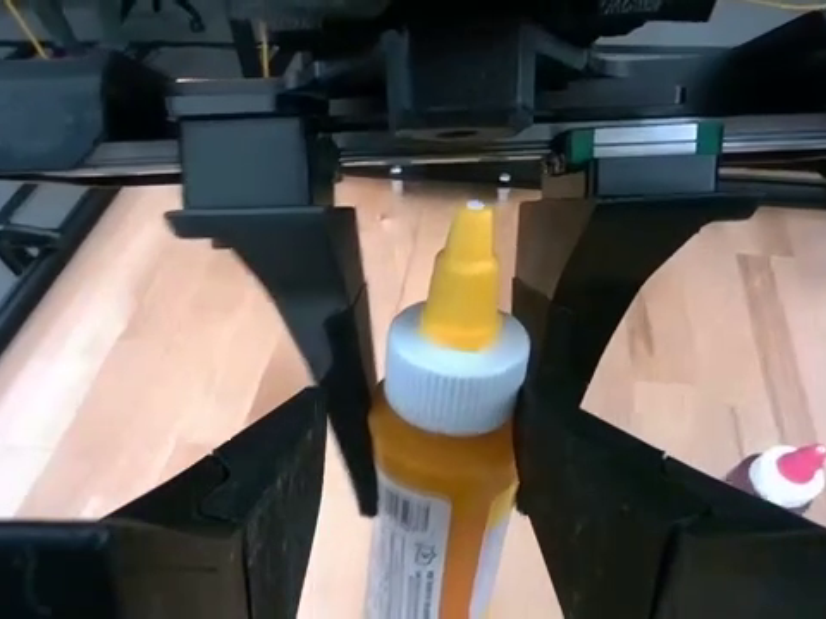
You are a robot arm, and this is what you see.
[request] Quick one: lateral offset from the jaws to the orange bottle seen at [458, 343]?
[reply] Right: 0.5 centimeters
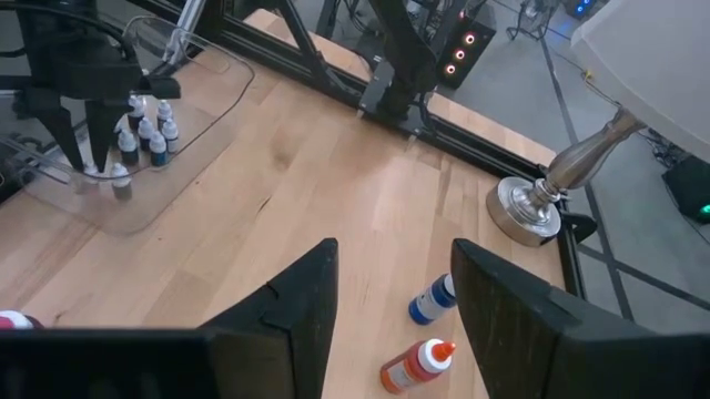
[request] Quick one: lateral offset from the jaws to the tiny dark food coloring bottle seen at [119, 172]?
[reply] Left: 26.8 centimeters
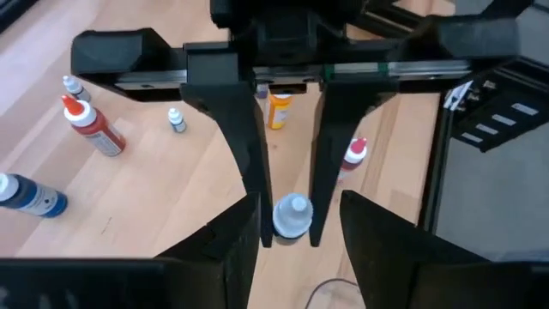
[request] Quick one: lateral offset from the jaws to the bottle seen at [88, 120]?
[reply] Left: 22.4 centimeters
